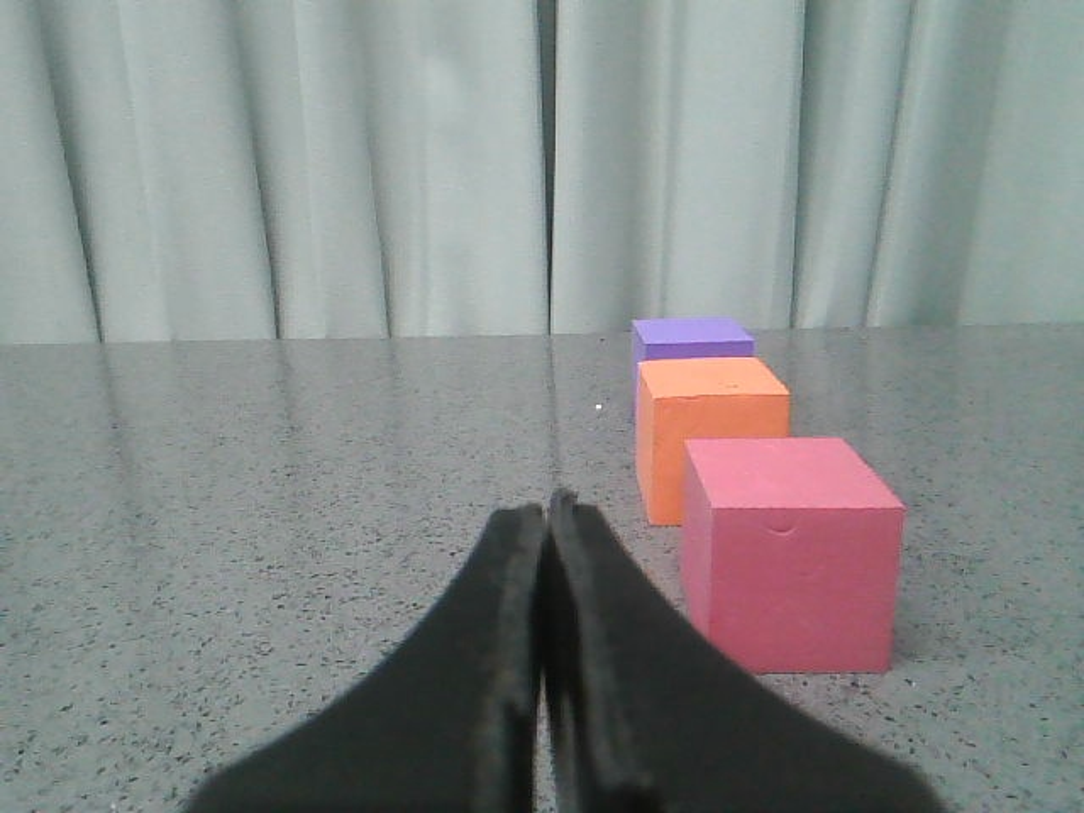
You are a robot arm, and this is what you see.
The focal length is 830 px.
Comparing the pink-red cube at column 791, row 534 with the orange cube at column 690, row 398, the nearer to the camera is the pink-red cube.
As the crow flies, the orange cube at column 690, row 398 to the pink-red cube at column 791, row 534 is 4 inches.
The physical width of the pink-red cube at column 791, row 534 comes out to 3 inches.
